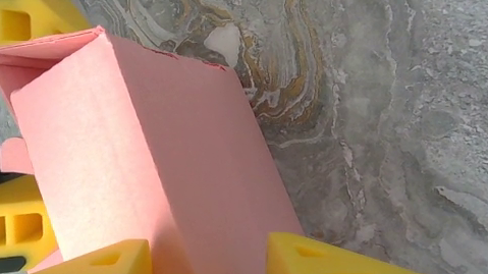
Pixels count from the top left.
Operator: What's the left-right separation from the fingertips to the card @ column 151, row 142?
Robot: 0.5 in left
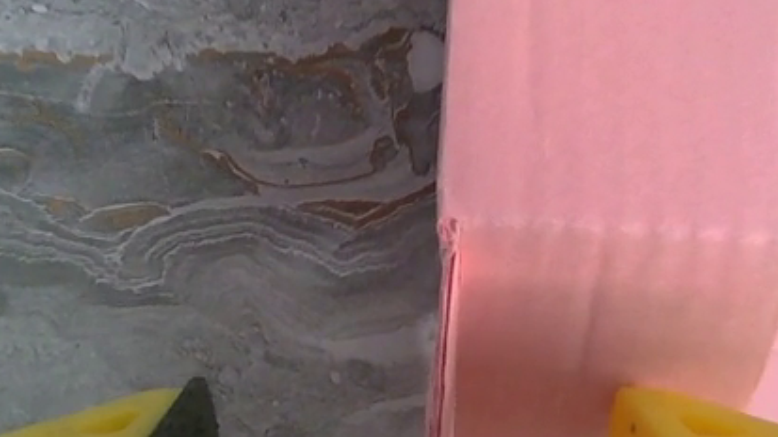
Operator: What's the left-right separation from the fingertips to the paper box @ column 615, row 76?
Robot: 0.9 in right
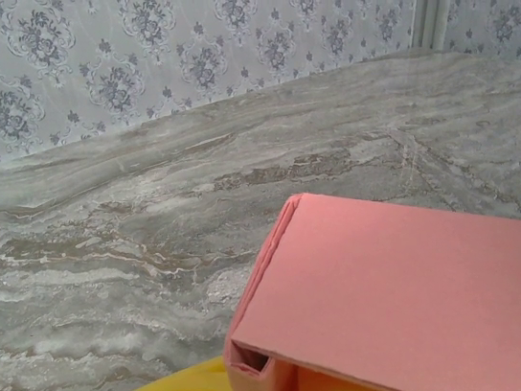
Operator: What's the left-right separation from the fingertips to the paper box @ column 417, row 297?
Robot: 0.9 in right
